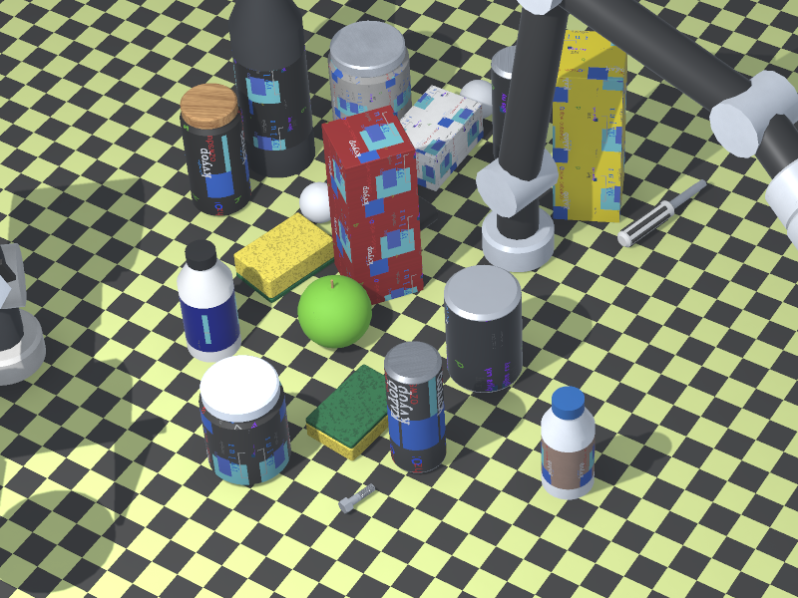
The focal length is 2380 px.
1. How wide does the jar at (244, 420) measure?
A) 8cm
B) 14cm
A)
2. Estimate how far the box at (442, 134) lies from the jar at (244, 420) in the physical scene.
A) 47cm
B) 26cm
A)
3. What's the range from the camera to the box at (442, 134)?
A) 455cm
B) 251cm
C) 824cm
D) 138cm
B)
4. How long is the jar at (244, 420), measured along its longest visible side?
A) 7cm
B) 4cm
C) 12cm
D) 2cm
C)
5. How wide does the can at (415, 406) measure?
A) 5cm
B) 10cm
A)
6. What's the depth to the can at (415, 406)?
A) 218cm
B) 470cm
A)
